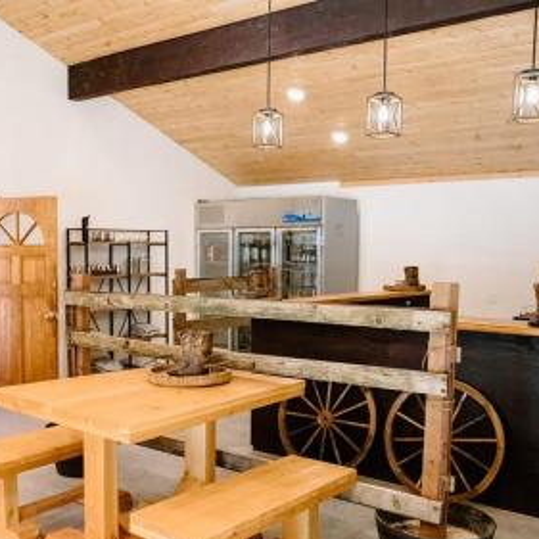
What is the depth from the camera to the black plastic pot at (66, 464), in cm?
436.5
